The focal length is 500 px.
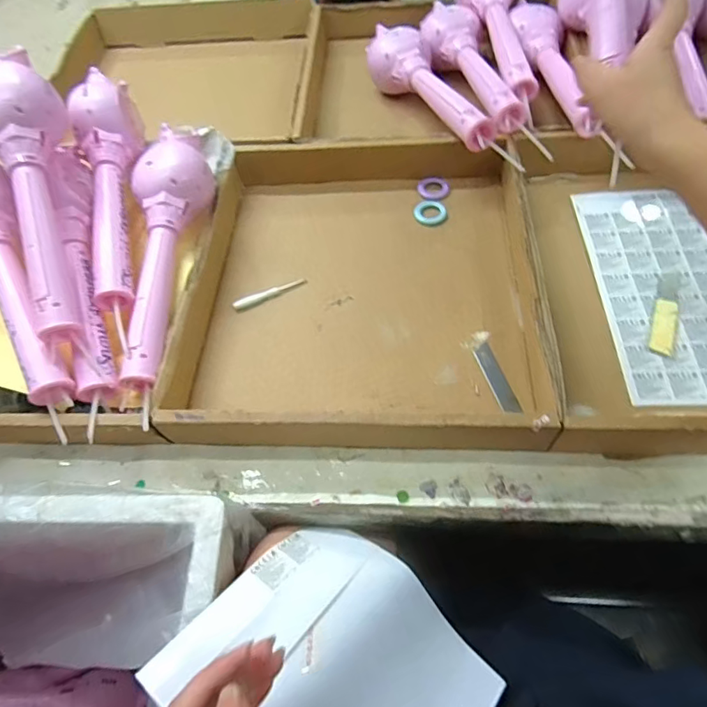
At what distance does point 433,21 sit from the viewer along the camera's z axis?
2.343 feet

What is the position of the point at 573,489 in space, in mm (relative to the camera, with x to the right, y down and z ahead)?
(187, 116, 422)

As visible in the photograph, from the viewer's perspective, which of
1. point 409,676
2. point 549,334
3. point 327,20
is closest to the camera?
point 409,676

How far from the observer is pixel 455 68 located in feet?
2.257

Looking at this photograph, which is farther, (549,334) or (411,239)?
(411,239)

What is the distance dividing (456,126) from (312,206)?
0.194m

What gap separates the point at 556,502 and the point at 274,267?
0.380 m

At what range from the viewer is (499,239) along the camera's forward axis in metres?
0.567

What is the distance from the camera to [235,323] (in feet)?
1.765

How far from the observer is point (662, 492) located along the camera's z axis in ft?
1.369

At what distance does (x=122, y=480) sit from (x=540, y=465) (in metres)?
0.376

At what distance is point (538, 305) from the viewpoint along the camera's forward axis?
45.8cm

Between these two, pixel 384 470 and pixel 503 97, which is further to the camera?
pixel 503 97

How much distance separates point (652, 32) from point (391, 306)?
30.9 centimetres

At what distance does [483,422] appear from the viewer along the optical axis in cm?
40.2

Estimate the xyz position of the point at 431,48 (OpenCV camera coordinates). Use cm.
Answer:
(10.9, -42.7, 69.7)

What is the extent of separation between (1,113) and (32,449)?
1.049 feet

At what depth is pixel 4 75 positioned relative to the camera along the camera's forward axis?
1.558 feet

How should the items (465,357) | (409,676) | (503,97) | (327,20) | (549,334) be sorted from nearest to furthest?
(409,676)
(549,334)
(465,357)
(503,97)
(327,20)

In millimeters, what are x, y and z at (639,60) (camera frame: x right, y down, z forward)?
(211, -216, 368)

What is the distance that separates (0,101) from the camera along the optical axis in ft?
1.543

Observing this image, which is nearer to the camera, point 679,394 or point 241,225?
point 679,394

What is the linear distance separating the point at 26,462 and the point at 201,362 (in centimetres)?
19.1
